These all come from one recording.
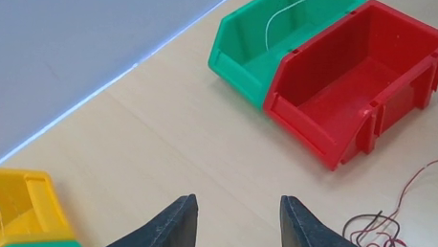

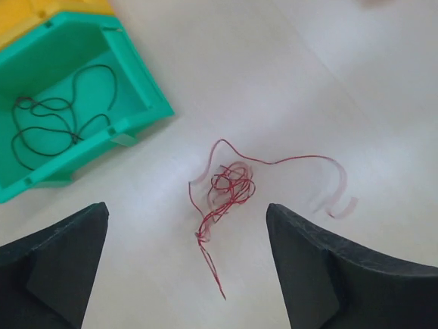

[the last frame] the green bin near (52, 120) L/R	left
